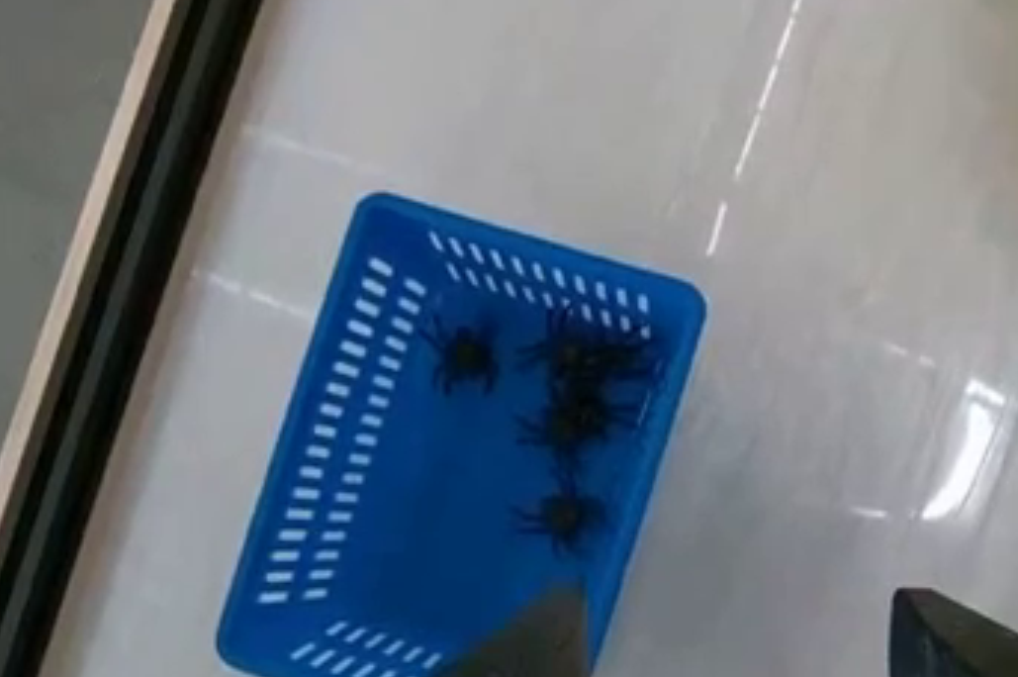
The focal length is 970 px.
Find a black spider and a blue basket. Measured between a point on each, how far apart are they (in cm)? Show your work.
Black spider: at (592, 360), depth: about 33.8 cm
Blue basket: at (393, 565), depth: about 34.5 cm
Gap in the image plane: about 10.2 cm
Depth gap = 34.5 - 33.8 = 0.7 cm
Straight-line distance = sqrt(gap in the image plane^2 + depth gap^2) = sqrt(10.2^2 + 0.7^2) = 10.2 cm
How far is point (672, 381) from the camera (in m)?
0.289
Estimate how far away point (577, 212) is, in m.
0.350
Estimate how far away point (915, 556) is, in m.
0.335
